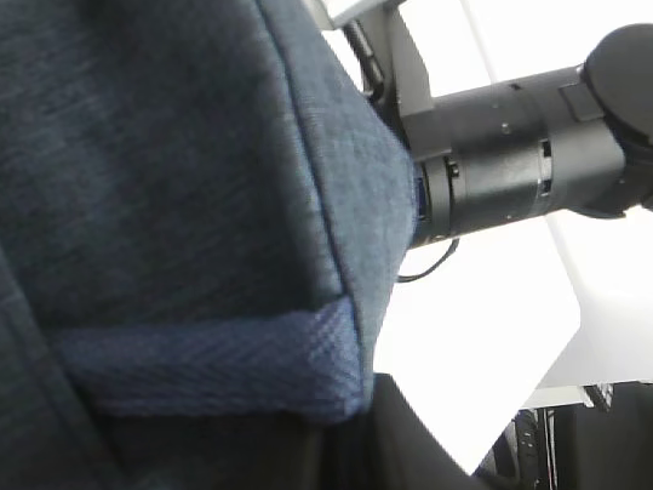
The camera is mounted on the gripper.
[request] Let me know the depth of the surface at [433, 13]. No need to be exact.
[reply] Estimated at 66 centimetres.
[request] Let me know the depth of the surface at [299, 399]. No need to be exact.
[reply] Estimated at 9 centimetres.
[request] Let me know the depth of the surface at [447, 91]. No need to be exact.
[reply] Estimated at 63 centimetres.
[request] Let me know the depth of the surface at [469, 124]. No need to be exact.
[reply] Estimated at 25 centimetres.
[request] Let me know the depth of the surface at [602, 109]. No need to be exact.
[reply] Estimated at 27 centimetres.
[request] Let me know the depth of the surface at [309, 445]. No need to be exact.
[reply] Estimated at 9 centimetres.
